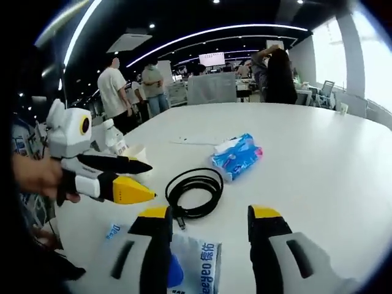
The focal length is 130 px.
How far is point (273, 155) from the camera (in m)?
0.330
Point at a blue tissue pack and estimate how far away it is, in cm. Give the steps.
Pixel: (238, 156)
Opposite edges: (225, 141), (247, 169)
Apparent span = sqrt((247 - 225)**2 + (169 - 141)**2) = 36 px
Real span ~ 8.3 cm
Depth = focal length * real span / apparent span = 130 * 8.3 / 36 = 30.0 cm
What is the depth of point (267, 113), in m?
0.645
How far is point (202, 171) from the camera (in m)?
0.322
